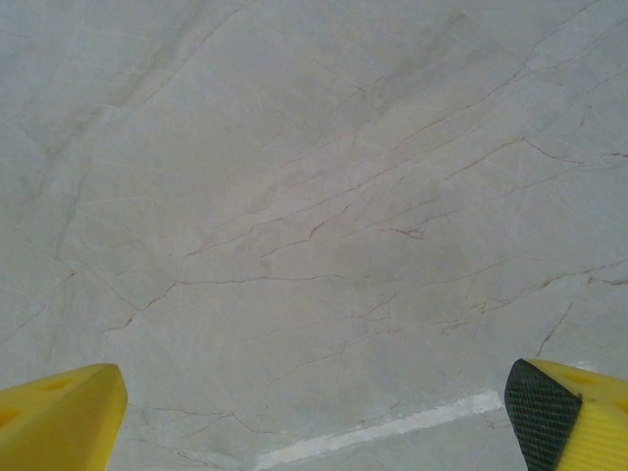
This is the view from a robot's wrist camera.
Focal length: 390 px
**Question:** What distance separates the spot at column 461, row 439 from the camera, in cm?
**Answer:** That's 19.3 cm.

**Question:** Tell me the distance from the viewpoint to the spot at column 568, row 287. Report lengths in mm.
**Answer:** It's 175 mm away.

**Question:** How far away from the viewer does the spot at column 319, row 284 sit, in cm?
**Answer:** Estimated at 20.9 cm.

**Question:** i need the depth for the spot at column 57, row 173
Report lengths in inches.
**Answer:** Estimated at 10.1 in.

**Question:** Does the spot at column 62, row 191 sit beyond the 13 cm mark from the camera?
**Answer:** Yes

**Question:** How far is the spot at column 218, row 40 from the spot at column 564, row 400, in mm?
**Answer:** Roughly 226 mm.

